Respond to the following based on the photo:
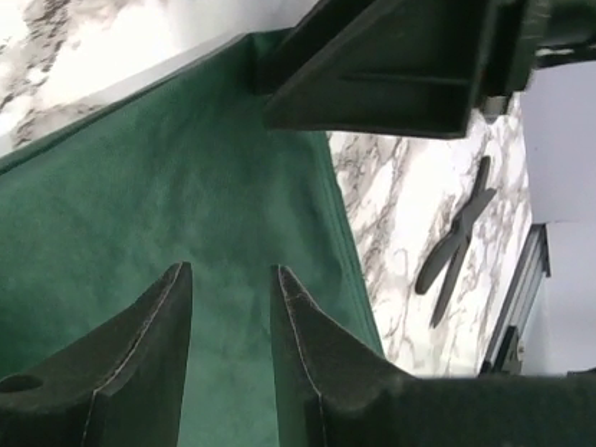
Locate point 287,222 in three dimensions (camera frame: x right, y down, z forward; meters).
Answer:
(-0.006, -0.001, 0.286)

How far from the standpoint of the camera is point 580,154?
0.773 m

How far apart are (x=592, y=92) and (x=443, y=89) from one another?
60.1 cm

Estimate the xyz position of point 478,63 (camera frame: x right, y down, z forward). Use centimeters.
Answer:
(6.5, -5.8, 20.8)

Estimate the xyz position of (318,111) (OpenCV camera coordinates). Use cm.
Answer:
(0.8, -4.5, 22.7)

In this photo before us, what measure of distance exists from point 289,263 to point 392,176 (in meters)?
0.146

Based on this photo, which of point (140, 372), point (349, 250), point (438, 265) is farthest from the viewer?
point (438, 265)

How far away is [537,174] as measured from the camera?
0.809m

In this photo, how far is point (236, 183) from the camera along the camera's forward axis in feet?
0.823

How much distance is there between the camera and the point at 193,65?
0.742 ft

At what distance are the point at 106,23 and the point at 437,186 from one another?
0.348m

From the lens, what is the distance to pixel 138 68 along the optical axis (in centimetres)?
20.2

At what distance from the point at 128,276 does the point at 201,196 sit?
0.163 feet

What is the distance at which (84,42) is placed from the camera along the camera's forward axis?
181 mm

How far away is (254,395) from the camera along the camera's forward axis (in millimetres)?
269

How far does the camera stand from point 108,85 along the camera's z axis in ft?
0.625

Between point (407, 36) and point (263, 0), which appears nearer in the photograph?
point (407, 36)

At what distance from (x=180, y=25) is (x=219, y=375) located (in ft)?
0.487

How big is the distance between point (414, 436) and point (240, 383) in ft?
0.780

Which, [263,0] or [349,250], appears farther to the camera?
[349,250]

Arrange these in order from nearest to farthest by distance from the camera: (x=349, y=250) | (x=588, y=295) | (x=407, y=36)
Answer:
(x=407, y=36), (x=349, y=250), (x=588, y=295)

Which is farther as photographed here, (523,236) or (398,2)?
(523,236)

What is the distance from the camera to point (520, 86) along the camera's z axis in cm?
22.1
